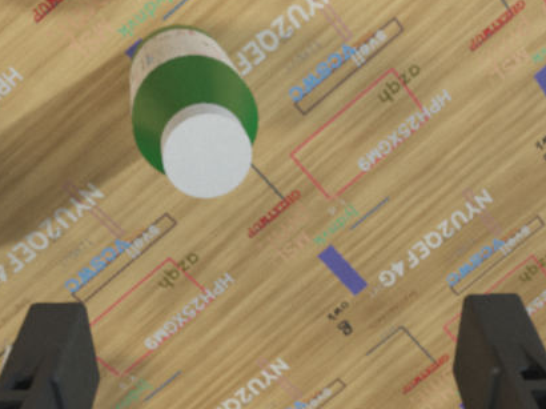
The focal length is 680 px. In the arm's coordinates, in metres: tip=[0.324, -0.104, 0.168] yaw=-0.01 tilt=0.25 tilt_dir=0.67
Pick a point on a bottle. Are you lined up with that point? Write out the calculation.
Bottle: pixel (192, 111)
Where the gripper would land: (203, 135)
Offset right in the image: about -0.003 m
Offset up in the image: about 0.007 m
Image right, in the arm's axes = (cos(yaw), sin(yaw)) = (cos(-0.01), sin(-0.01)) = (1.000, -0.010)
Image up, in the arm's axes = (-sin(yaw), cos(yaw)) = (0.010, 1.000)
Move = offset right * image right + offset up * image up = -0.003 * (1.000, -0.010) + 0.007 * (0.010, 1.000) = (-0.003, 0.007) m
Goal = tip + move = (0.324, -0.104) + (-0.003, 0.007) = (0.321, -0.097) m
Distance to move = sqrt((-0.003)^2 + 0.007^2) = 0.008 m
Lined up (within 0.02 m)? 0.008 < 0.02, so yes
